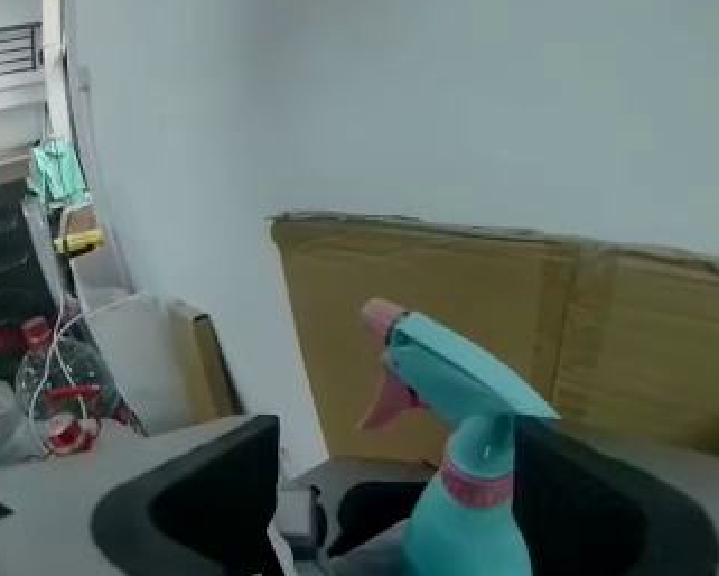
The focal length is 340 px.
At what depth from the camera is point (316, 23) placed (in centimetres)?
24.0

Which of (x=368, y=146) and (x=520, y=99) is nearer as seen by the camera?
(x=520, y=99)

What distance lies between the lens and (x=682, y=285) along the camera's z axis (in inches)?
5.06

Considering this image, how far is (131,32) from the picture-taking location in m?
0.556

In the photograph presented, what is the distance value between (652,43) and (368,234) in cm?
23.2

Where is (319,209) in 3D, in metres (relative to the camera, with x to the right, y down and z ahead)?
(-0.041, -0.077, 0.328)

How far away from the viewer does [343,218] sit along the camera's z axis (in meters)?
0.285

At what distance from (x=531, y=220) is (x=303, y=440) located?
0.579 m

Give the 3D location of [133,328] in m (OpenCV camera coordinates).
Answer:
(-0.588, 0.114, 0.806)

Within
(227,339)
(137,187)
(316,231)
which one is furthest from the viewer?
(137,187)

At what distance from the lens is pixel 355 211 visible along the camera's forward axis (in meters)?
0.294

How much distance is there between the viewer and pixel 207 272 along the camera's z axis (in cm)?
62.2

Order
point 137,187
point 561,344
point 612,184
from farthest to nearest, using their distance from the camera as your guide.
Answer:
1. point 137,187
2. point 561,344
3. point 612,184

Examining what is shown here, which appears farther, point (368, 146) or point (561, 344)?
point (368, 146)

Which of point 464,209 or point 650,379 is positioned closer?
point 650,379

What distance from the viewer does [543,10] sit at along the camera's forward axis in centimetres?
13.5

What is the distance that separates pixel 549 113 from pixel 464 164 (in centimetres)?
6.5

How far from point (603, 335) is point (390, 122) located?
0.682ft

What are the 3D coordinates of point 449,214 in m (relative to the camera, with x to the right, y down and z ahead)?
(0.064, -0.053, 0.231)

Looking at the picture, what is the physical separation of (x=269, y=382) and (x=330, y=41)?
1.795ft

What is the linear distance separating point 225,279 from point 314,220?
1.059ft

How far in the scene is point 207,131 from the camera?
436 mm

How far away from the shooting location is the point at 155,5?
438 millimetres
